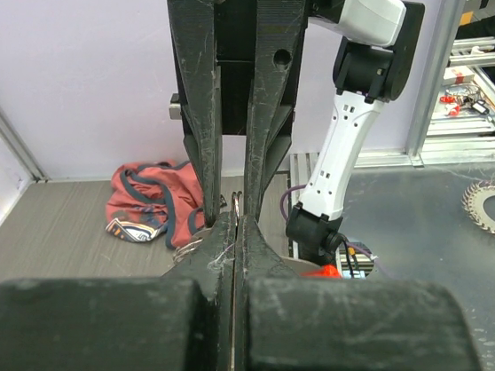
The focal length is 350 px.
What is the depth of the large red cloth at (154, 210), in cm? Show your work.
Actual size ~ 17.2 cm
Edge pixels: (154, 164), (154, 237)
Size in the image = 237 - 164 = 73 px
Distance from the camera = focal length * actual size / size in the image = 350 * 17.2 / 73 = 82.5 cm
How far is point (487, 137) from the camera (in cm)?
84.2
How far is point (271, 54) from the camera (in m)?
0.159
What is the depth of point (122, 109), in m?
0.831
